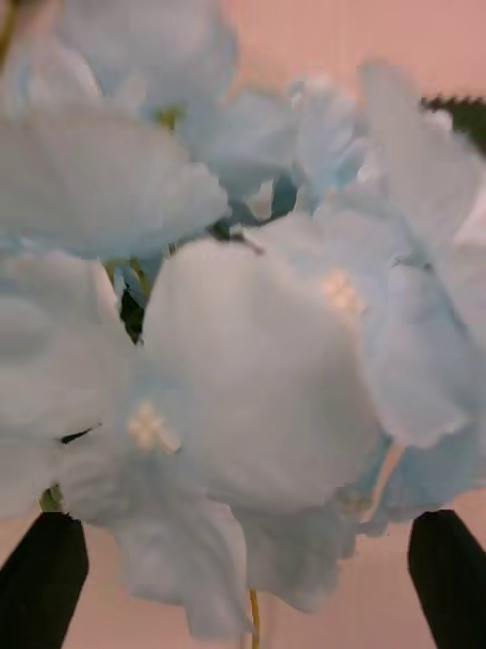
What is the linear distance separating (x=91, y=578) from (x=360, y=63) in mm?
234

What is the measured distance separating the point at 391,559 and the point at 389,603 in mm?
22

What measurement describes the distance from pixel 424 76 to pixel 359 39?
2.4 cm

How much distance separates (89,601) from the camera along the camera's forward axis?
0.185m

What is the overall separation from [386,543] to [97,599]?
0.440ft

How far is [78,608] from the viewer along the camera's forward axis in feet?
0.614

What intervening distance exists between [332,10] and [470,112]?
54 millimetres

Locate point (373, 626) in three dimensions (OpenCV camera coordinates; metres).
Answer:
(0.058, 0.129, 0.169)

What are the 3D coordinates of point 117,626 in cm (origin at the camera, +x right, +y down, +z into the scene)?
(-5.7, 14.2, 18.6)

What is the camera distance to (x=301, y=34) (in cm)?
12.7

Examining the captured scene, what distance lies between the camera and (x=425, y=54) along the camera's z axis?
124 mm

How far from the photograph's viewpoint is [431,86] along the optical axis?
12.5 centimetres

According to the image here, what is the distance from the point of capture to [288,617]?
17.3 centimetres

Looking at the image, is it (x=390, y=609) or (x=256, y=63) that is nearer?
(x=256, y=63)

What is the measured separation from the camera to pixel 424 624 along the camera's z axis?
166 mm

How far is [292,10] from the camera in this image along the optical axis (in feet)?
0.412

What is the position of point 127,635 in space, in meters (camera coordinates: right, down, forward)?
(-0.053, 0.147, 0.186)

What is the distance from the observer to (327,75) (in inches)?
5.05
